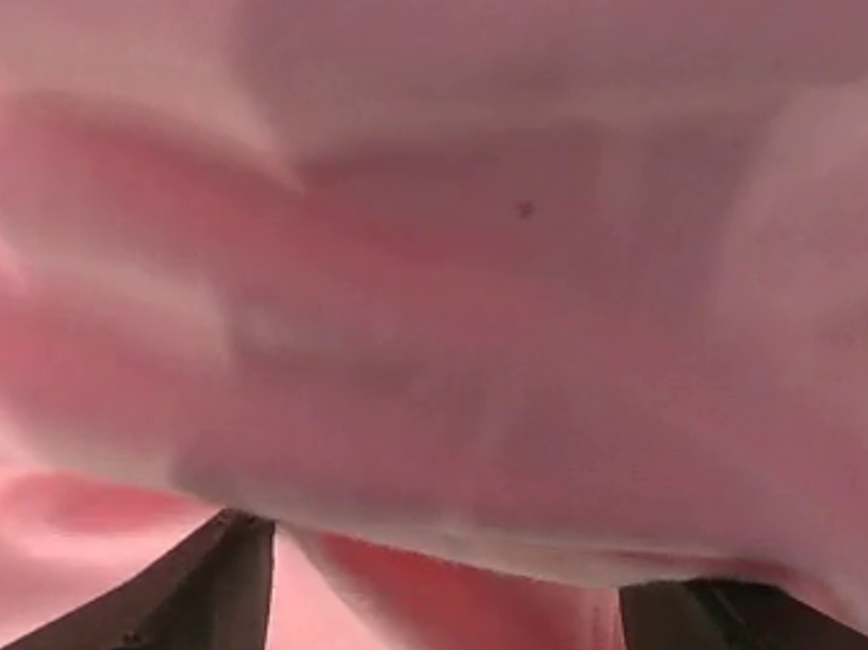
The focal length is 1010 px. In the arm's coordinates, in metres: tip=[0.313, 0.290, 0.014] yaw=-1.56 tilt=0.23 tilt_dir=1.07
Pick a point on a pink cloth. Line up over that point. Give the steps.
Pink cloth: at (566, 181)
Where the gripper would land: (442, 527)
Offset right in the image ≈ 0.014 m
Offset up in the image ≈ 0.060 m
Image right, in the arm's axes = (cos(yaw), sin(yaw)) = (cos(-1.56), sin(-1.56)) = (0.011, -1.000)
Image up, in the arm's axes = (-sin(yaw), cos(yaw)) = (1.000, 0.011)
Move = offset right · image right + offset up · image up = 0.014 · (0.011, -1.000) + 0.060 · (1.000, 0.011) = (0.060, -0.013) m
New position = tip + move = (0.313, 0.290) + (0.060, -0.013) = (0.373, 0.277) m
Length of the move = √(0.060² + (-0.013)²) = 0.061 m
Already lined up (within 0.02 m)? 0.061 ≥ 0.02, so no
